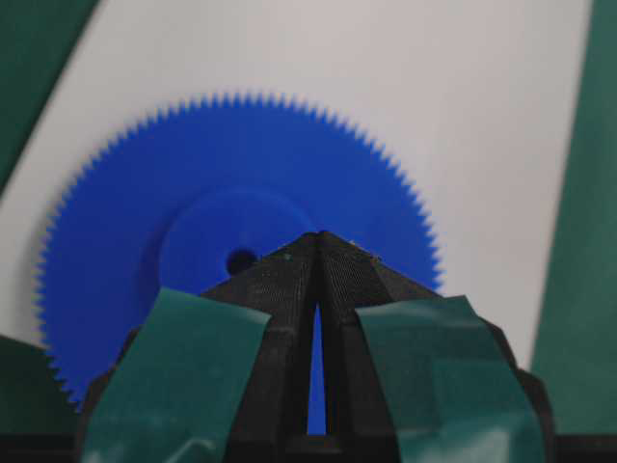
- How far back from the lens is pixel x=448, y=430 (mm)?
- It's 67 mm away.
